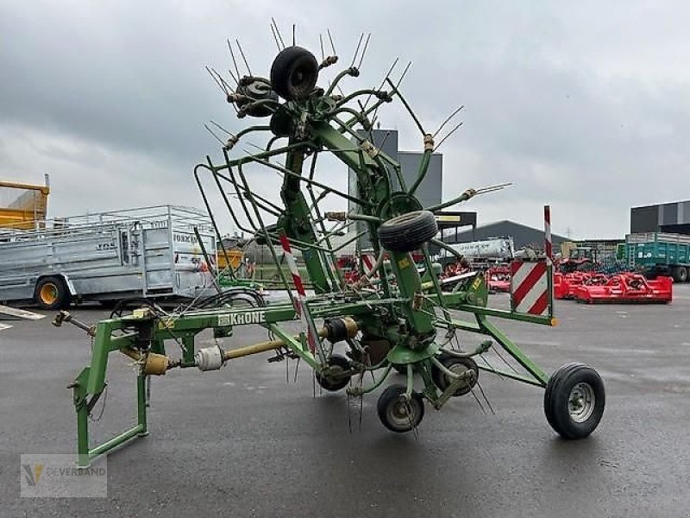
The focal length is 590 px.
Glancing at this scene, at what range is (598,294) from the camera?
17.8 metres

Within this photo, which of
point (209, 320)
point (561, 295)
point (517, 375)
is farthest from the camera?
point (561, 295)

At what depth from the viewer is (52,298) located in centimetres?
1533

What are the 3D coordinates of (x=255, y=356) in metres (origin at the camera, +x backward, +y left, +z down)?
(-8.48, 1.29, 1.41)

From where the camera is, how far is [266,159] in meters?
4.91

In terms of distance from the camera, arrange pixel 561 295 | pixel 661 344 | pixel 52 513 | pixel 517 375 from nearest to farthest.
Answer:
pixel 52 513, pixel 517 375, pixel 661 344, pixel 561 295

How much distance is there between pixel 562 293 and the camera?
1984 cm

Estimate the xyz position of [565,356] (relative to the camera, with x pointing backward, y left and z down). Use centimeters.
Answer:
(-864, -324, 144)

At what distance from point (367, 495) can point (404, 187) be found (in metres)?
2.36

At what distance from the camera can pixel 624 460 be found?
4273 millimetres

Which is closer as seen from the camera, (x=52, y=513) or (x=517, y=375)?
(x=52, y=513)

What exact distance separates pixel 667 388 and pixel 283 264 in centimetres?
449

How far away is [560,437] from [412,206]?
2201mm

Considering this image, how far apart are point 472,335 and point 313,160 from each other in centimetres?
646

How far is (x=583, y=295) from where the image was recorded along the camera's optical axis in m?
18.1

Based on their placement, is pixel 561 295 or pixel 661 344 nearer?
pixel 661 344

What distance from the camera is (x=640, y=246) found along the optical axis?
31703 mm

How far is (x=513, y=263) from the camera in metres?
5.14

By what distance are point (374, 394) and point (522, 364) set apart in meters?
1.72

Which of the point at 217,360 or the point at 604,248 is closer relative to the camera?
the point at 217,360

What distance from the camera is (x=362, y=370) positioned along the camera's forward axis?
4805mm

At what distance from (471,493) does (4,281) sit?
1569 cm

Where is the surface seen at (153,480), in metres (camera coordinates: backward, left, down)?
(-3.93, 1.27, 1.48)
